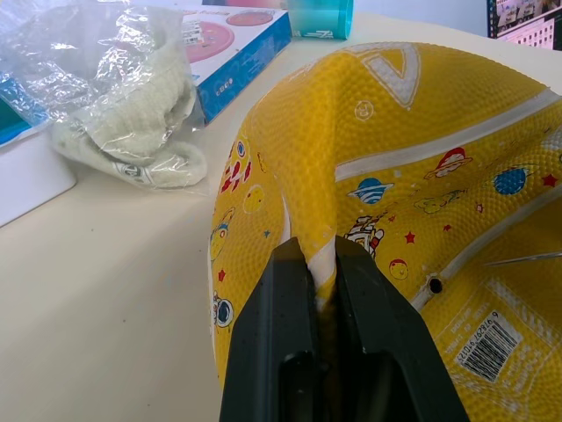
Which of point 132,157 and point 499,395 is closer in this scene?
point 499,395

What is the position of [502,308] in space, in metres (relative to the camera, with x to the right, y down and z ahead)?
(0.095, 0.042, 0.146)

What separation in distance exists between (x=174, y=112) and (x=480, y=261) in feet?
0.806

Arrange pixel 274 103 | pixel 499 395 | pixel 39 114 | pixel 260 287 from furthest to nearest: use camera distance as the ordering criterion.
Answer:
pixel 39 114 > pixel 499 395 > pixel 274 103 > pixel 260 287

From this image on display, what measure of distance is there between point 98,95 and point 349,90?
21.8 cm

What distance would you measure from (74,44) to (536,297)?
0.318 metres

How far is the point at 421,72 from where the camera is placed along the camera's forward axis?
0.105m

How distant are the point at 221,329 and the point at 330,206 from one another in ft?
0.213

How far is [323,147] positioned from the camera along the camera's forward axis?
80mm

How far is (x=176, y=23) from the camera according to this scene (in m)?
0.281

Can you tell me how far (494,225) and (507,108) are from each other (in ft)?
0.182

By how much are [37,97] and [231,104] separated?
19.0cm

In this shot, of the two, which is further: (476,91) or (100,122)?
(100,122)

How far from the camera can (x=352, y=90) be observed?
0.310 feet

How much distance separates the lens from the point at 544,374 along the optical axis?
130mm

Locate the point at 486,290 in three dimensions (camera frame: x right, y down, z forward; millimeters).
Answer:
(91, 36, 151)

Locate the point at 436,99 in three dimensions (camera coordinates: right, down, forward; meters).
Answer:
(0.050, -0.035, 0.110)

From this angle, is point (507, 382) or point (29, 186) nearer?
point (507, 382)

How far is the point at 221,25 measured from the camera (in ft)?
1.408

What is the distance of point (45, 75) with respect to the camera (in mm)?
238

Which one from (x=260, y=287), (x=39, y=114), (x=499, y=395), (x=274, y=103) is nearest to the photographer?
(x=260, y=287)

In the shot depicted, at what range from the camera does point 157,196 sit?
0.288 meters

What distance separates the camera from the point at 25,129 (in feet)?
0.820
